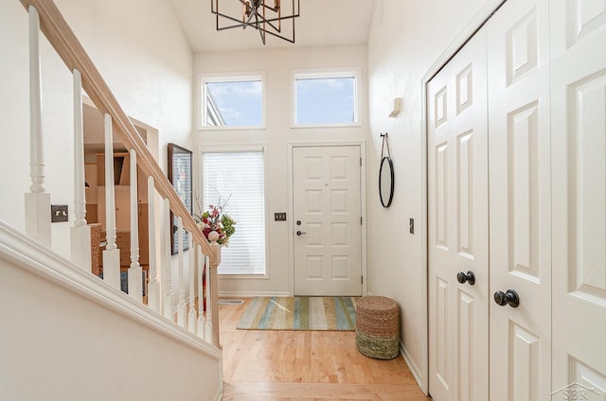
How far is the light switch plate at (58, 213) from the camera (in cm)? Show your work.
Edge pixels: (59, 204), (59, 222)
Actual size ≈ 11.7 cm
Apparent size = 222 − 204 = 18 px
Focal length ≈ 270 px
Distance from the camera = focal length × actual size / apparent size = 270 × 11.7 / 18 = 175.5 cm
